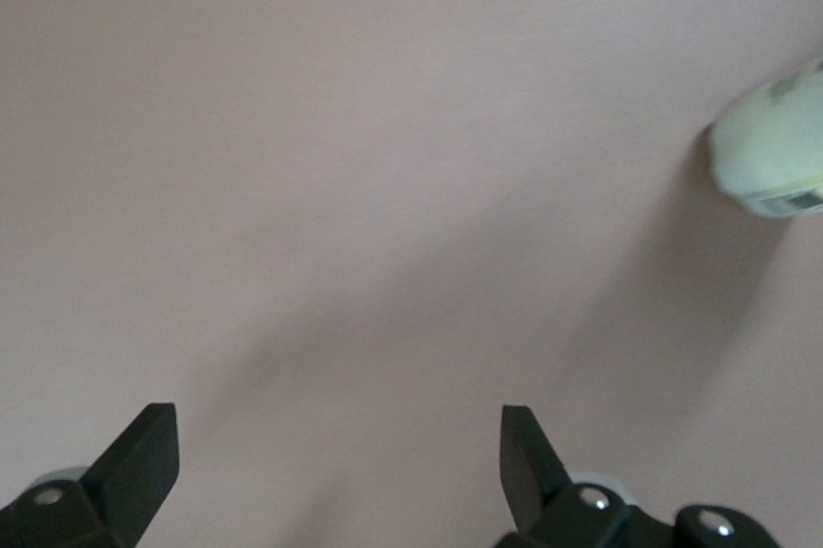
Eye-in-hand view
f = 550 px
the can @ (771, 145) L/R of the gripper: right
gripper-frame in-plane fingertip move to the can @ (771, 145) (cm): 21.2 to the right, 9.4 up
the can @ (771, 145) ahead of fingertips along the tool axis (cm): 12.2
